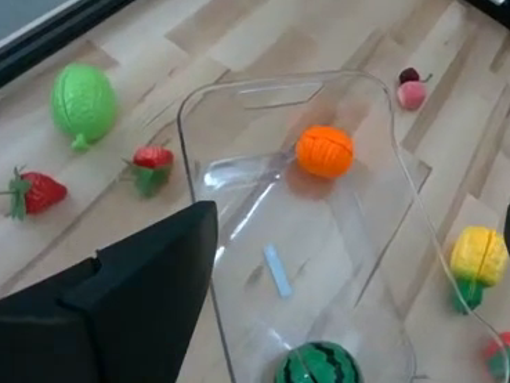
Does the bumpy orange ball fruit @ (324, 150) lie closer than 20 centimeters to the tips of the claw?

no

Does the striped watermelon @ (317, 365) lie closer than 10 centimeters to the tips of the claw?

no

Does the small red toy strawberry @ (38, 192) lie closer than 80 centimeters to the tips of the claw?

yes

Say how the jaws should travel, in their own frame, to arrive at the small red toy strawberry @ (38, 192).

22.4 centimeters left, then 9.3 centimeters down, then 20.2 centimeters forward

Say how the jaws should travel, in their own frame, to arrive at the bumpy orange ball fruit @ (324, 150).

1.0 centimeters left, then 8.4 centimeters down, then 26.9 centimeters forward

